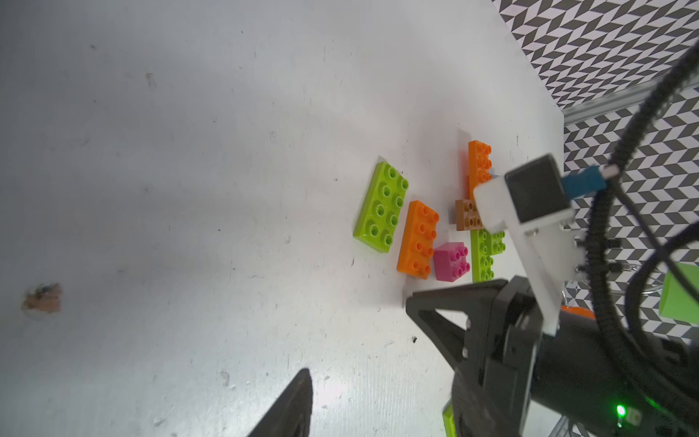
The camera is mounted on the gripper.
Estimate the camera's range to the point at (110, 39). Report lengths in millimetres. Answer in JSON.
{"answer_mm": 107}
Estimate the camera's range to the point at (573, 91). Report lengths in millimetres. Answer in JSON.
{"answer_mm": 577}
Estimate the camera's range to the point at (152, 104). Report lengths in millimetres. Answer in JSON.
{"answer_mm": 115}
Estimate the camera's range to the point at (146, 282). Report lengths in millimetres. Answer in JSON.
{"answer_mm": 113}
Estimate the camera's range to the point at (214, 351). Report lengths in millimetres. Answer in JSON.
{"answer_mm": 130}
